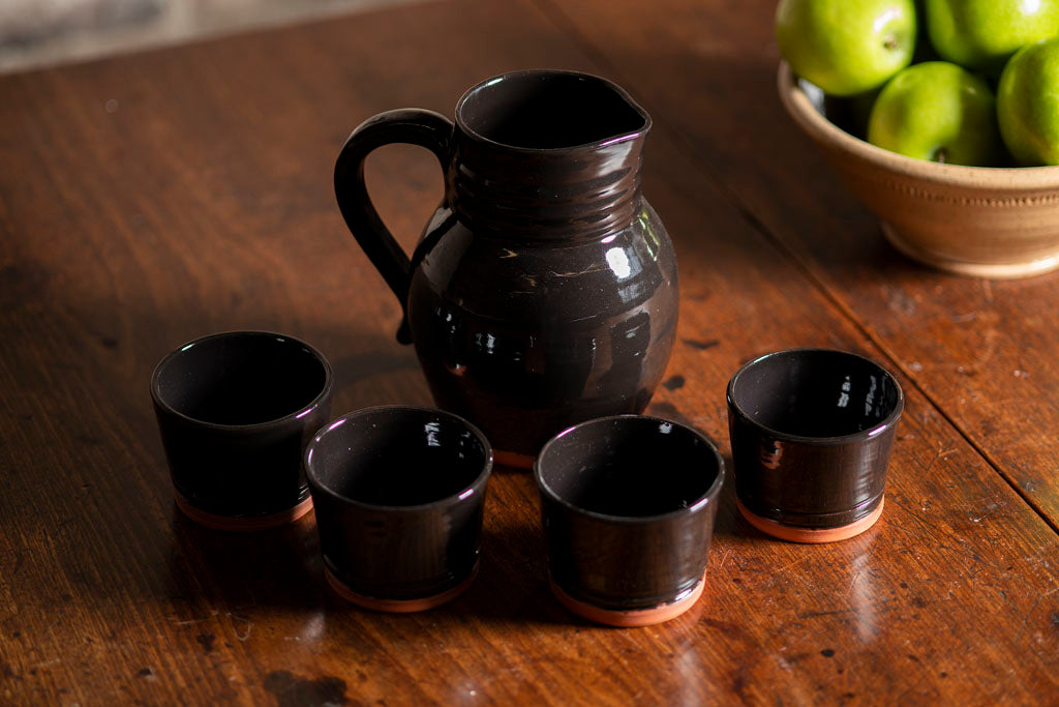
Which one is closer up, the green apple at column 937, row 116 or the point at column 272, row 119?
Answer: That would be the green apple at column 937, row 116.
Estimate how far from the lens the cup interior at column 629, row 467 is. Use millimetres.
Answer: The camera is 899 mm from the cup interior at column 629, row 467.
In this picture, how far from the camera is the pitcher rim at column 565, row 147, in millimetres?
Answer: It's 935 mm away.
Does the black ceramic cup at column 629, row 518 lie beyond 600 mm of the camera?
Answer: yes
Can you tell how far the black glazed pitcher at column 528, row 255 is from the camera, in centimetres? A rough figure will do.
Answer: 91 cm.
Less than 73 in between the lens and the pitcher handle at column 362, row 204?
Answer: yes
